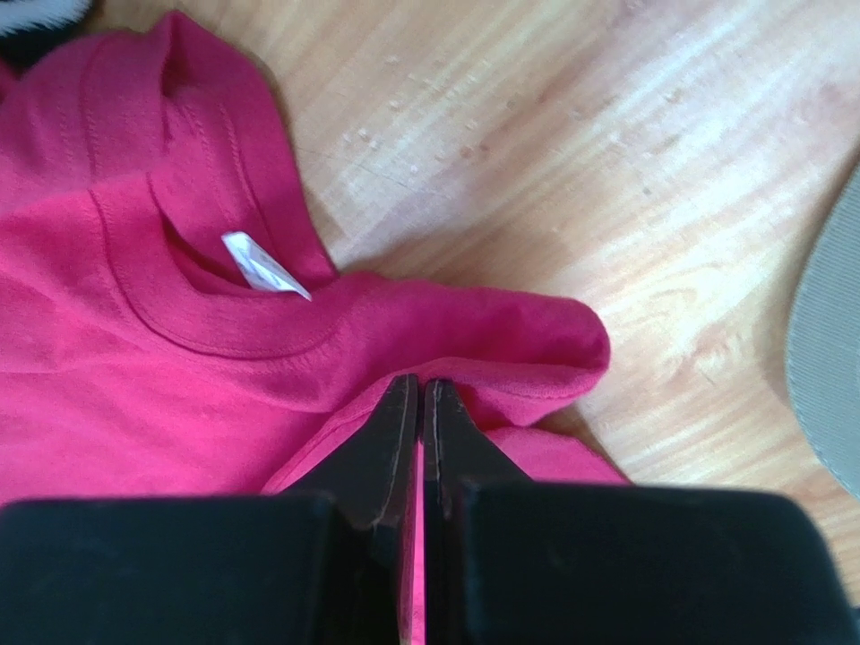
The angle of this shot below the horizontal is 57°.
